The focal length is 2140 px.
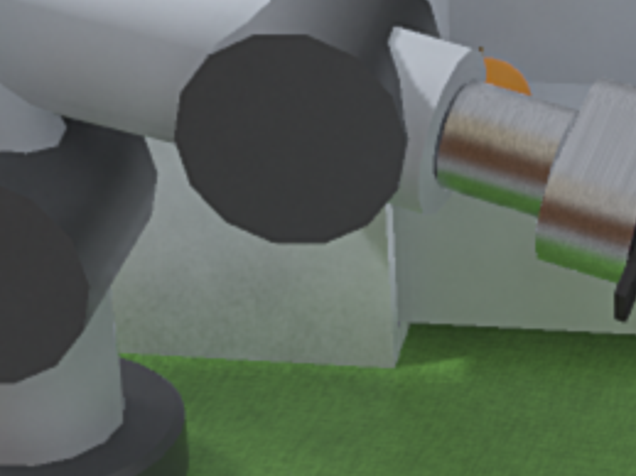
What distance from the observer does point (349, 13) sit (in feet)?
3.160

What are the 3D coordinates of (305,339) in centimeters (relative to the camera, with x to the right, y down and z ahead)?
(-0.6, 5.4, 114.8)

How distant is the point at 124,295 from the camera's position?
3.808ft

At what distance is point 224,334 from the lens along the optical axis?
1.158 metres

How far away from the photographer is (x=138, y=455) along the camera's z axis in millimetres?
1021

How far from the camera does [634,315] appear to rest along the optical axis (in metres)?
1.123

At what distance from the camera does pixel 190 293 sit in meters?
1.151

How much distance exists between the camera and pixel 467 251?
1129mm

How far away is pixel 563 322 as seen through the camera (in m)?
1.135

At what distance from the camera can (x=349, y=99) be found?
0.939m
